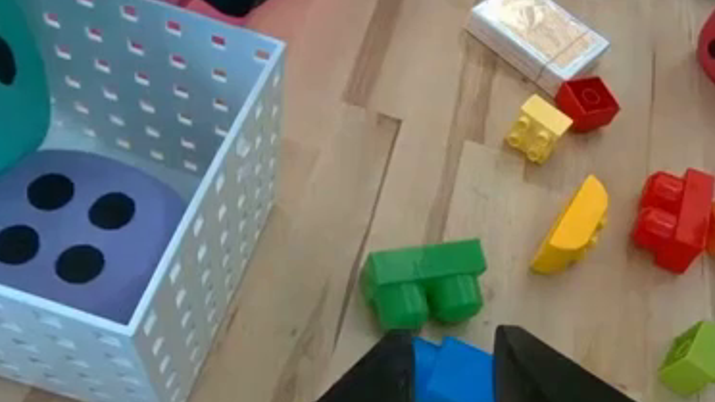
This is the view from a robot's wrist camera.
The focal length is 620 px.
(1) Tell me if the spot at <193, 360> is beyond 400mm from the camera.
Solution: No.
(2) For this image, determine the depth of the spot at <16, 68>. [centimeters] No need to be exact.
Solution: 27
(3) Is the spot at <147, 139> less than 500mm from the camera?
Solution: Yes.
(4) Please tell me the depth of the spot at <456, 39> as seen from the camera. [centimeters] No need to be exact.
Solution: 48
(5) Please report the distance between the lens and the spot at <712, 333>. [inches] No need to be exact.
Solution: 13
